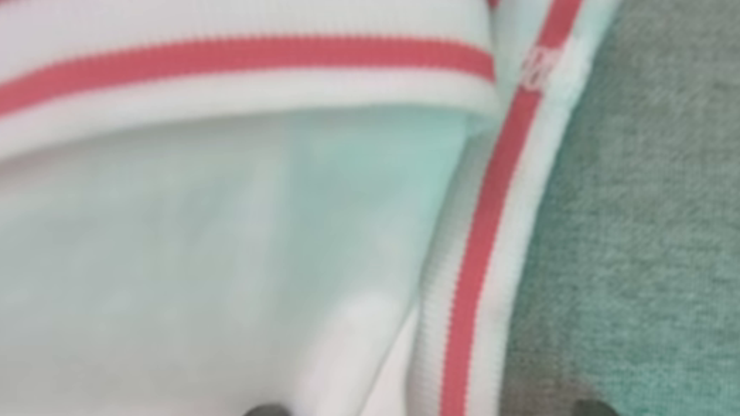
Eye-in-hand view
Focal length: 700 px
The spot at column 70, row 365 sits 9 centimeters from the camera.
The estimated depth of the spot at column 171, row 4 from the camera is 9 centimeters.
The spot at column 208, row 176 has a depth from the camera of 9 centimeters.
